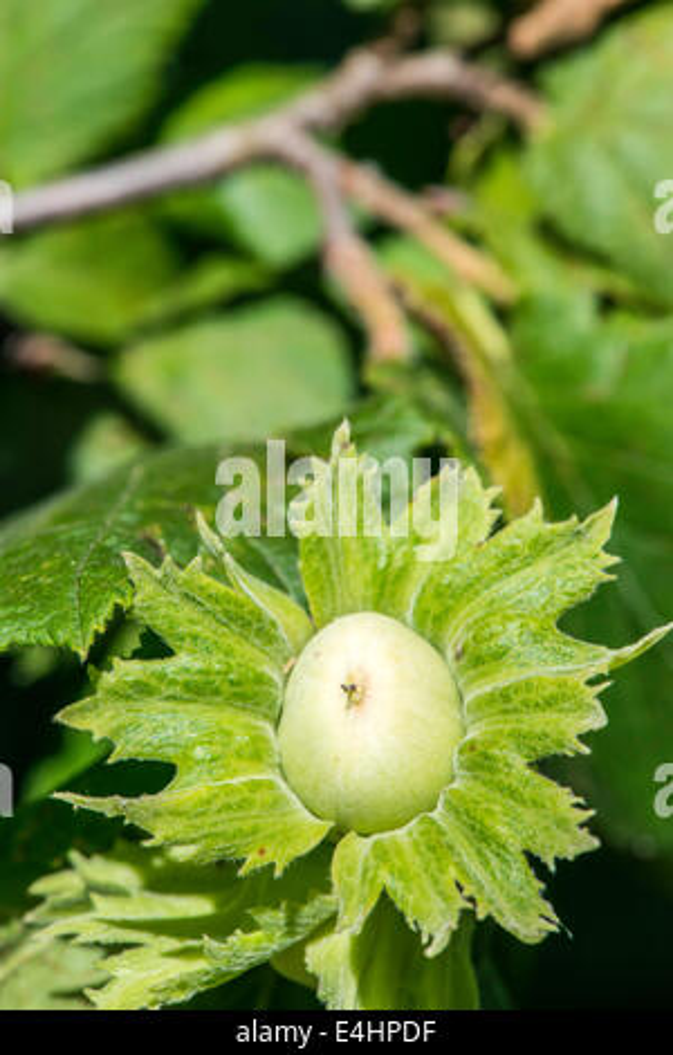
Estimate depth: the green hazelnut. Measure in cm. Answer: 16.6 centimeters
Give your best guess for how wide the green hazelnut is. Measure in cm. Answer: 1.5 centimeters
